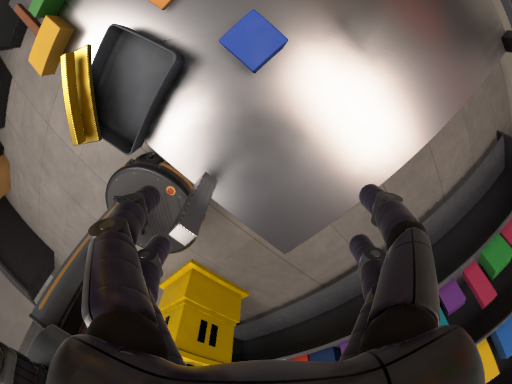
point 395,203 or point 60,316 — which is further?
point 60,316

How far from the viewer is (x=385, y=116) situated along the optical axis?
240mm

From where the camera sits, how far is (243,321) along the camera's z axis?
82.98 inches

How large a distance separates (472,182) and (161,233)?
234.9cm

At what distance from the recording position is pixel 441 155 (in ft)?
3.380

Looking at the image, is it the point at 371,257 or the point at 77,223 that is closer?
the point at 371,257

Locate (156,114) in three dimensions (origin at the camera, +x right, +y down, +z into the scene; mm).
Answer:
(-137, -107, 246)

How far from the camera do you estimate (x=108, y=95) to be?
0.735ft

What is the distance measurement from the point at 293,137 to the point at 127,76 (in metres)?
0.249

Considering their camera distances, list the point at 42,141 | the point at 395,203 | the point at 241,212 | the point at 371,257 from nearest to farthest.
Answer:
1. the point at 395,203
2. the point at 371,257
3. the point at 241,212
4. the point at 42,141

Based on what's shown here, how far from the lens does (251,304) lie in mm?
1875

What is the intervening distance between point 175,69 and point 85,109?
0.141 meters

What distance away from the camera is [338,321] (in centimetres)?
162.2

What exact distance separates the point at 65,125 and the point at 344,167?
5.559 ft

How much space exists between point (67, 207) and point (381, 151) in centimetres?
221.2

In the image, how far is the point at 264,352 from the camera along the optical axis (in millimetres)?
1924

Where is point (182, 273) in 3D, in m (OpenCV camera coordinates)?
(-0.626, 0.694, 1.577)

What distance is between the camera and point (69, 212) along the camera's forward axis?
4.440ft

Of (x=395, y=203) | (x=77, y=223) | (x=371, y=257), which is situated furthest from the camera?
(x=77, y=223)

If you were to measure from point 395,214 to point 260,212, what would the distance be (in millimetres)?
245

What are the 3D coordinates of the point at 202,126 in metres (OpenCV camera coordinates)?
(-0.071, -0.087, 0.257)

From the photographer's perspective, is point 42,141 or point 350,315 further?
point 350,315

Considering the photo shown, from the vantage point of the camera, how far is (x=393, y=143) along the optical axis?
10.19 inches
